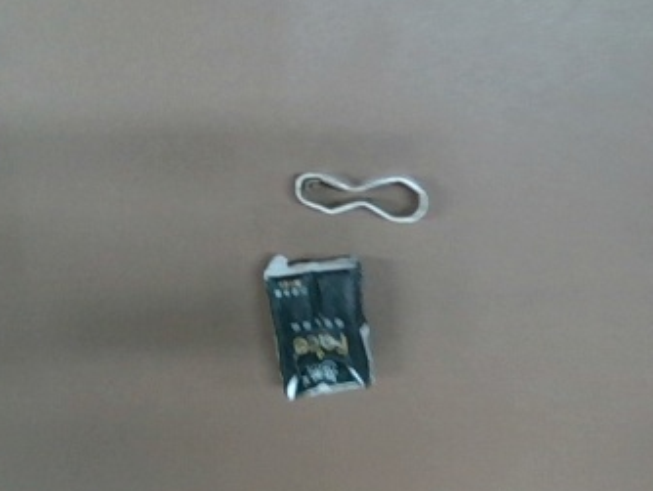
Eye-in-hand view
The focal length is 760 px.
For a two-finger grasp, how wide is the black packet in centimeters? Leave out the unit. Answer: 4.8
From end to end, how long is the black packet in centimeters? Leave out the unit. Answer: 7.6
